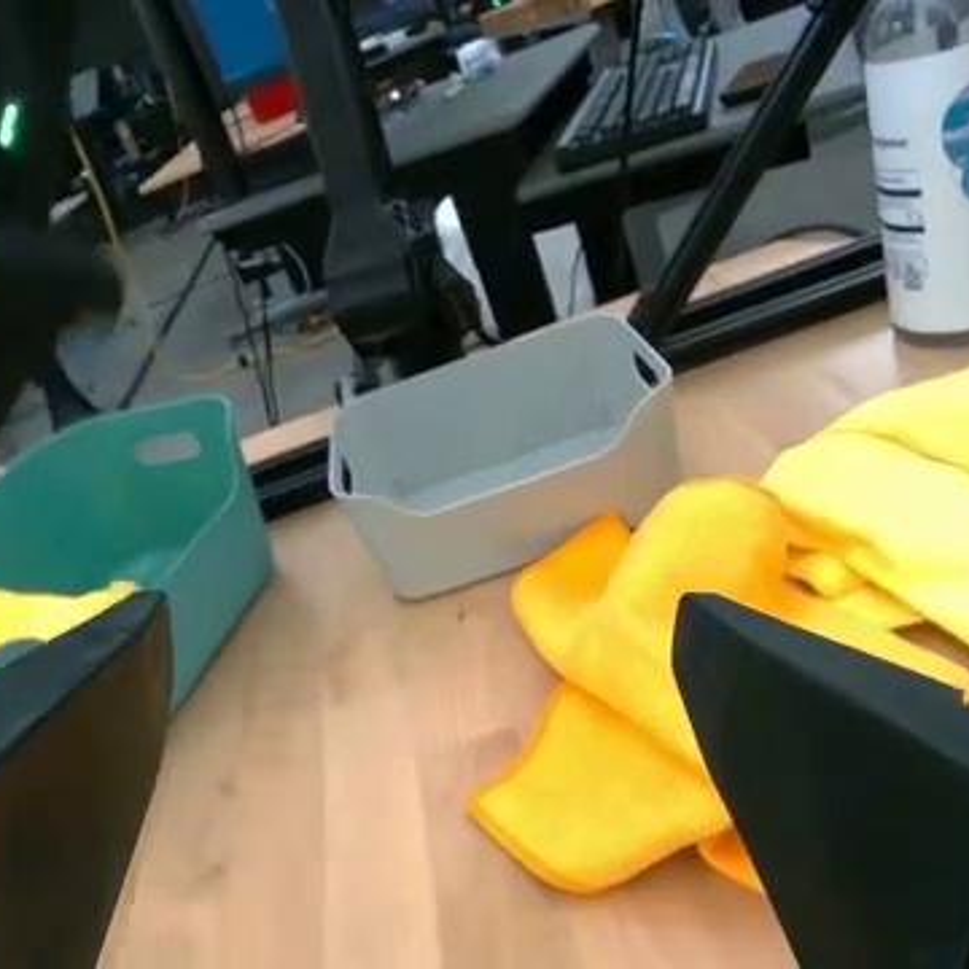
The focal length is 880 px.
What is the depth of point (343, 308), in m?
0.604
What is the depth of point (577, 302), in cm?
107.1
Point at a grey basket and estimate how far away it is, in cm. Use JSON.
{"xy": [515, 445], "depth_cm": 59.5}
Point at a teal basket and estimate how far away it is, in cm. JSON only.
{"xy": [119, 501], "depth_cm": 65.7}
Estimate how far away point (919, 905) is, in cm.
6.8
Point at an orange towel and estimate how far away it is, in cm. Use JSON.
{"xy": [604, 803], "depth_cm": 32.2}
